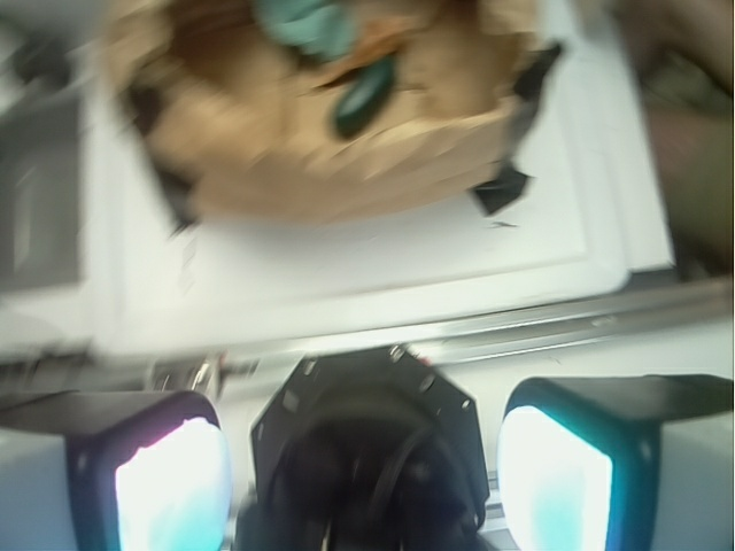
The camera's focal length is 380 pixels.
Of the two, point 36,382 and point 225,164, which is closest to the camera? Answer in a sentence.
Out of point 36,382 and point 225,164, closest to the camera is point 225,164.

What's the as-the-crow-flies distance from point 36,382 to point 554,20 in meters? Answer in a sentence.
The Euclidean distance from point 36,382 to point 554,20 measures 0.490 metres.

what depth is point 660,327 at
In meters, please. Answer in a sentence.
In camera coordinates, point 660,327 has a depth of 0.257 metres.

Distance between point 660,327 and point 225,164 please
In meters, please. Answer in a sentence.
The estimated distance from point 225,164 to point 660,327 is 0.306 metres.

